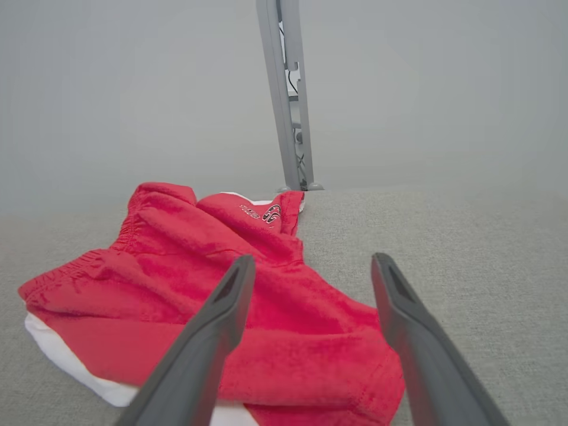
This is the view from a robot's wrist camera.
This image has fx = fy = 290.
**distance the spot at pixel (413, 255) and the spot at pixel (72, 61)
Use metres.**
0.724 metres

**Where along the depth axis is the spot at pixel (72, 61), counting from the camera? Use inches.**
24.3 inches

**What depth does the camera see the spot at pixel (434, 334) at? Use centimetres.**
6.6 centimetres

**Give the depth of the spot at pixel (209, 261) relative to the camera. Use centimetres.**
25.0 centimetres

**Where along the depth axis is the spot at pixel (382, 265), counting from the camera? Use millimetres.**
91 millimetres

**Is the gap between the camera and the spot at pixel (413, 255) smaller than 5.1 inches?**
no

